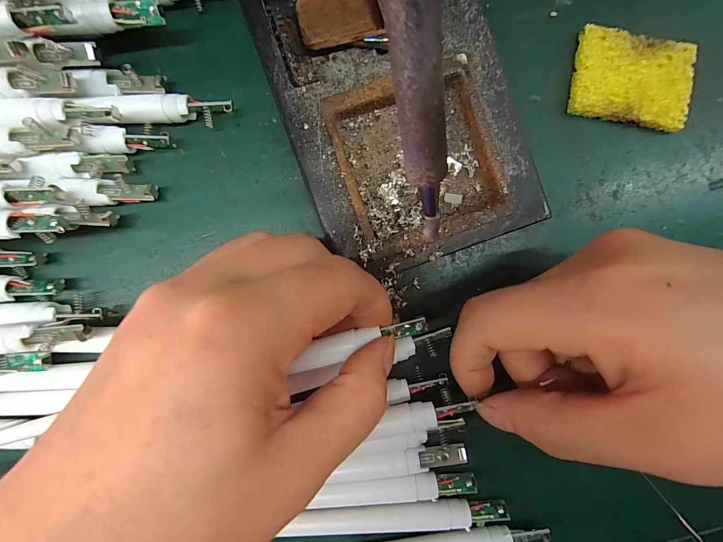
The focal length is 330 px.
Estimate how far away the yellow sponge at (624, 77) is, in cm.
15.9
